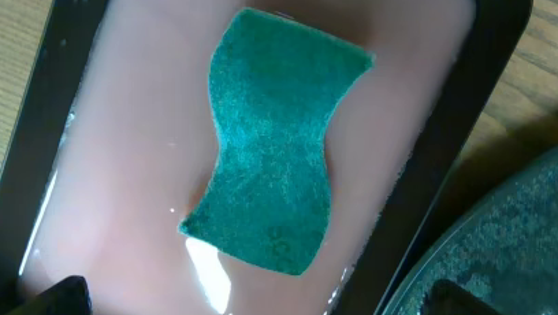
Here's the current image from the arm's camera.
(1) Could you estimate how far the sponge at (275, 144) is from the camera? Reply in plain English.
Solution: Looking through the camera, the sponge at (275, 144) is about 20.7 cm away.
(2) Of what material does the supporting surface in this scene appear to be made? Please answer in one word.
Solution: Wood
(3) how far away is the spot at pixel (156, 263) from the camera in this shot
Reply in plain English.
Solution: The distance between the lens and the spot at pixel (156, 263) is 24.9 cm.
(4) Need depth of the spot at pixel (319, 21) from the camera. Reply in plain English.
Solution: The distance between the lens and the spot at pixel (319, 21) is 22.1 cm.
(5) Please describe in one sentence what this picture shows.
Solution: A teal, wavy-sided sponge rests on a glossy pinkish surface with a dark rim, set on a wooden surface beside a partly visible dark green rounded object.
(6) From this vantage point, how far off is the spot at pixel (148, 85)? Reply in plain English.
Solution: From the viewpoint of this photo, the spot at pixel (148, 85) is 22.8 cm away.
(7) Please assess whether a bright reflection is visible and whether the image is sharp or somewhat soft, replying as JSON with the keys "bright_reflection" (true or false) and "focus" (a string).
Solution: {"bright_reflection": true, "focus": "somewhat soft"}
